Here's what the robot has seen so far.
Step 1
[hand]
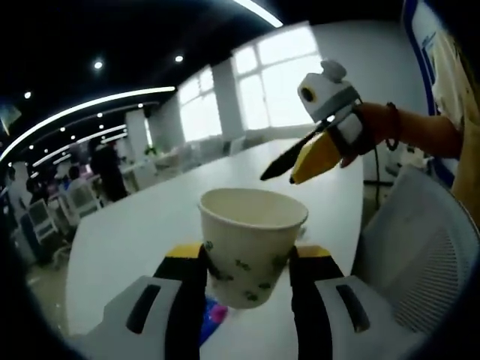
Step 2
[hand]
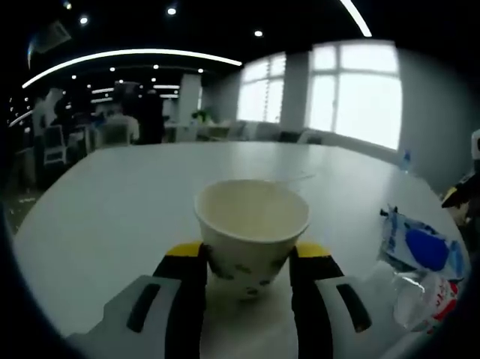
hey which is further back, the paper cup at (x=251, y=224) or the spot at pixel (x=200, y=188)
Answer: That would be the spot at pixel (x=200, y=188).
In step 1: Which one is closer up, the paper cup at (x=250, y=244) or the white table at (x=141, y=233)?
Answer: That would be the paper cup.
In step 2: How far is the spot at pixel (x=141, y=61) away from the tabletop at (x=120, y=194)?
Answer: Approximately 17 feet.
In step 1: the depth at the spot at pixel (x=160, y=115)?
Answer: Approximately 17 feet.
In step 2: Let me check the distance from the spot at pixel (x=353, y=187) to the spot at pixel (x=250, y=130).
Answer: It's about 7 feet.
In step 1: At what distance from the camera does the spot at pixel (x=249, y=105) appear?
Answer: Roughly 9 feet from the viewpoint.
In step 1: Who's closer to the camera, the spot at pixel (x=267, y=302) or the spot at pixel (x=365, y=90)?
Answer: The spot at pixel (x=267, y=302) sits closer.
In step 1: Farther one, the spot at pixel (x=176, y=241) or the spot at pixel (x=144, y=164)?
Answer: The farther one is the spot at pixel (x=144, y=164).
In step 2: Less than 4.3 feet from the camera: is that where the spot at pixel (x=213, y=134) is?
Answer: No
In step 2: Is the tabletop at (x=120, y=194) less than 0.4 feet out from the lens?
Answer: No
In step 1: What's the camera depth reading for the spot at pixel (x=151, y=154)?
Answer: Maybe 10 feet.
